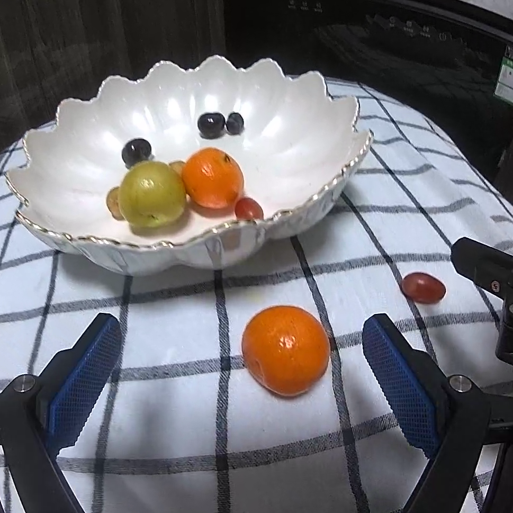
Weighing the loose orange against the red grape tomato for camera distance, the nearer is the loose orange.
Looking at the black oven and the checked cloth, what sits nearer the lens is the checked cloth.
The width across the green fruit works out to five centimetres.
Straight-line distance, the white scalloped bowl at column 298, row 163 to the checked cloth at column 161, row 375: twenty centimetres.
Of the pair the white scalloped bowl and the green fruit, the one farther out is the white scalloped bowl.
